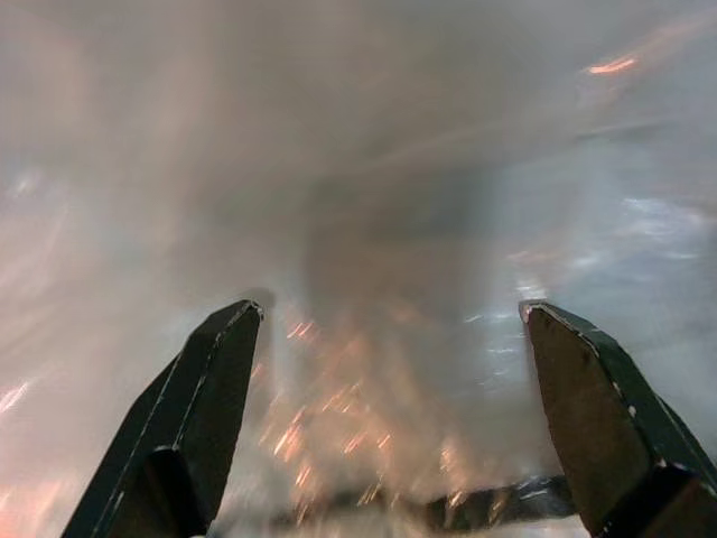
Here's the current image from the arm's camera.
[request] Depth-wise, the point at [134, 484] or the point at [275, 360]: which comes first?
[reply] The point at [134, 484]
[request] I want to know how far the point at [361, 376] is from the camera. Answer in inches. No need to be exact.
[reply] Approx. 5 in
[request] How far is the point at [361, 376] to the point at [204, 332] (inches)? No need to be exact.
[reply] Approx. 2 in
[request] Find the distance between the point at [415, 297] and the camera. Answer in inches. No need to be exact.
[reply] Approx. 5 in
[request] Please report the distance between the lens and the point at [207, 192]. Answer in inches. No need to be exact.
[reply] Approx. 4 in
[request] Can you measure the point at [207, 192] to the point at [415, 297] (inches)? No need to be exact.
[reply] Approx. 2 in
